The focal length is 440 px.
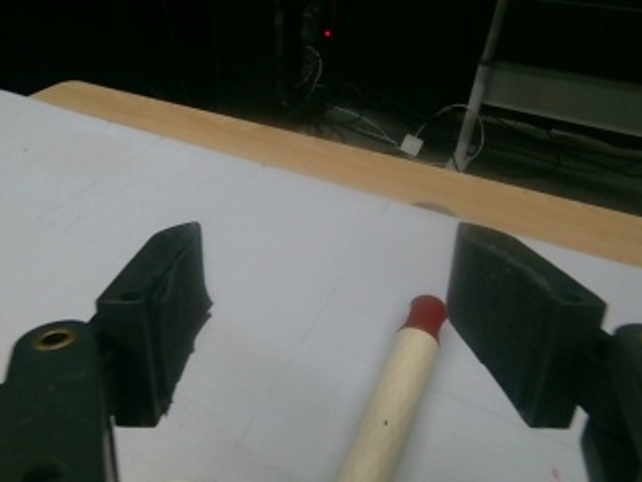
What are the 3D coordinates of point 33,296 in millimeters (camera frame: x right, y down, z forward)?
(-189, 36, 273)

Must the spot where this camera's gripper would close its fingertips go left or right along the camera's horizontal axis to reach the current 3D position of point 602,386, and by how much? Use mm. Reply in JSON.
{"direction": "right", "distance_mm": 42}

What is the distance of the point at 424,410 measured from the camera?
0.740ft

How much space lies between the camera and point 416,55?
1.643 metres

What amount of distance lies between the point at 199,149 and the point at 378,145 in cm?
143.6

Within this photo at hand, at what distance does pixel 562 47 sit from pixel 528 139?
21.46 inches

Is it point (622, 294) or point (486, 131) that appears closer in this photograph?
point (622, 294)

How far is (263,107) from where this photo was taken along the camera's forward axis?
5.147 feet

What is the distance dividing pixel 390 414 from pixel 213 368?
0.100 m

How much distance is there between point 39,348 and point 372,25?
1.878 meters

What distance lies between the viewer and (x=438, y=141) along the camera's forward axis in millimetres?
1743

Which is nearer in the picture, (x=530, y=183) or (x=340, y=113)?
(x=530, y=183)

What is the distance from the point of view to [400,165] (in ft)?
1.426

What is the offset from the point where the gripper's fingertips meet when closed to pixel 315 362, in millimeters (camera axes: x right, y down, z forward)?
(-4, 62, 132)

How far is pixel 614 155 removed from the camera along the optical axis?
1.754 metres

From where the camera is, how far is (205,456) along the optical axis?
20.3 cm

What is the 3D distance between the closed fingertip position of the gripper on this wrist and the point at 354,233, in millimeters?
217

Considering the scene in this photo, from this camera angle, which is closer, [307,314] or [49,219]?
[307,314]

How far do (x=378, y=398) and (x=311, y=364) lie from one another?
0.160 ft

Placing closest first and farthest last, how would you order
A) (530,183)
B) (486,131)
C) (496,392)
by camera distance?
(496,392)
(530,183)
(486,131)

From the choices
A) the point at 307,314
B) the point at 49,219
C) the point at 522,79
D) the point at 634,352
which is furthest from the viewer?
the point at 522,79

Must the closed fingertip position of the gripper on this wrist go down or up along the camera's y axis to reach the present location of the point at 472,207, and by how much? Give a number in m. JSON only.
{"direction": "up", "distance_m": 0.035}

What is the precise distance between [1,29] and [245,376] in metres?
1.307

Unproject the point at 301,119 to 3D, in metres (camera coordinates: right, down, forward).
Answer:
(-0.084, -0.515, 1.847)

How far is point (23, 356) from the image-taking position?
5.9 cm

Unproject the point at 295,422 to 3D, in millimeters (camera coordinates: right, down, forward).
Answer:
(-13, 91, 218)

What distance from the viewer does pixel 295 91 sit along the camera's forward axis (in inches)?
71.47
